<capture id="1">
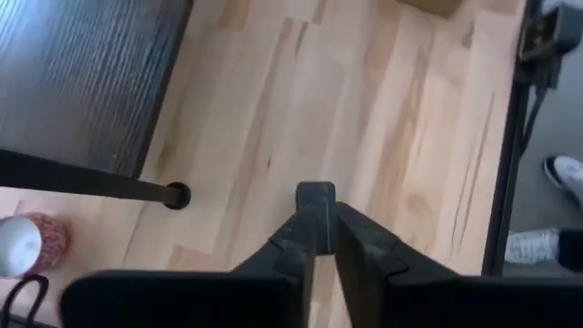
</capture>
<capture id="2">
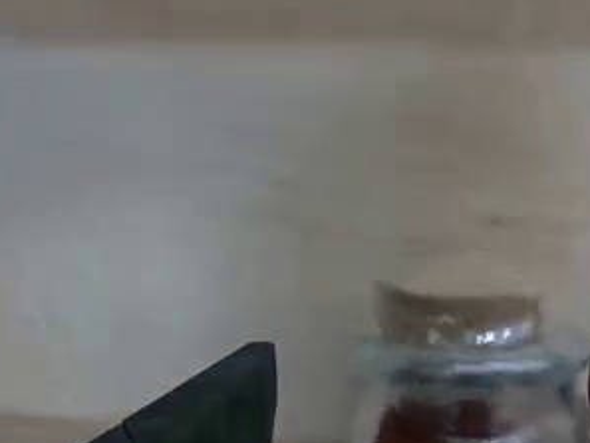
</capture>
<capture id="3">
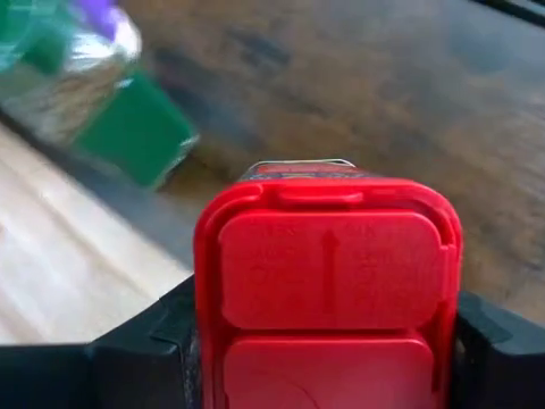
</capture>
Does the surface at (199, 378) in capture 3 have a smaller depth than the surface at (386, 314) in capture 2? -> Yes.
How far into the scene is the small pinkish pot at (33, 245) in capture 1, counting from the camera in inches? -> 10.7 inches.
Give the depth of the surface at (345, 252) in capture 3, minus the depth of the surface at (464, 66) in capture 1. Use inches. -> -10.8 inches.
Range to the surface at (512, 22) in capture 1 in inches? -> 13.7 inches.
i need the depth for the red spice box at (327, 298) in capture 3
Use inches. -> 2.6 inches.
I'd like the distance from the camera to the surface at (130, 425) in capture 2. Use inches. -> 3.0 inches.
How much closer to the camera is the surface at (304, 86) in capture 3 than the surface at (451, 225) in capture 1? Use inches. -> 4.2 inches.
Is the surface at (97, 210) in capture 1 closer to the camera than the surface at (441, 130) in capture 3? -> No.
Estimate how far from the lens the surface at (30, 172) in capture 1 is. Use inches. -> 5.1 inches.
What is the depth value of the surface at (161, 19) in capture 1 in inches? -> 8.9 inches.
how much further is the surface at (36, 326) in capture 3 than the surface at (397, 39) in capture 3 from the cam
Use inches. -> 4.9 inches.
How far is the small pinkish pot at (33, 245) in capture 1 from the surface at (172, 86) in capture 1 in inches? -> 8.1 inches.
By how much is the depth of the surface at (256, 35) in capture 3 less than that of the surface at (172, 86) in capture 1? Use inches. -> 4.6 inches.
